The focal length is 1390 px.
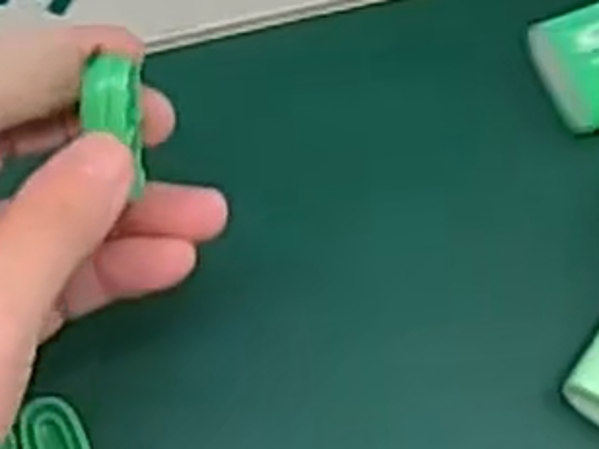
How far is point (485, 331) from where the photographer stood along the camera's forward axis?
38.5 cm

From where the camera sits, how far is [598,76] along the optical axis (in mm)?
386

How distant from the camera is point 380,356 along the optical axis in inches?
15.21

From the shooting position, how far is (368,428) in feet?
1.247

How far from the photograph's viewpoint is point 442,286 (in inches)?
15.37

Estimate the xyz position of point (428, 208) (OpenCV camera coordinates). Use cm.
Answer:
(3.6, -0.5, 39.7)

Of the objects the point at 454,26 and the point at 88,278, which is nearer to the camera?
the point at 88,278

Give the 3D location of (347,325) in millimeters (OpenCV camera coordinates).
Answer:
(13, 28, 389)

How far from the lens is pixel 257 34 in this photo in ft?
1.339

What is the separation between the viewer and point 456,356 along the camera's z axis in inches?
15.12

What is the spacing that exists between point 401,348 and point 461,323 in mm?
18

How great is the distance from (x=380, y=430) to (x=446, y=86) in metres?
0.100

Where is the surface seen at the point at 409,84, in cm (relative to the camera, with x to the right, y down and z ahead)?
(3.2, -4.1, 40.6)

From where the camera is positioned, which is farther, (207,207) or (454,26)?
(454,26)

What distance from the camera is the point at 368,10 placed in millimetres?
411

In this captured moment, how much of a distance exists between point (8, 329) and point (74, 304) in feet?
0.187

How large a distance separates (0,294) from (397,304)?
15.8cm

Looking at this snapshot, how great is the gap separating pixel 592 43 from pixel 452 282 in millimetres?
76

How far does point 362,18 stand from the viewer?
1.347ft

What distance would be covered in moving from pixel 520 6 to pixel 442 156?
5.0cm

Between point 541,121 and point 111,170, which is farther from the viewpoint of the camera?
point 541,121
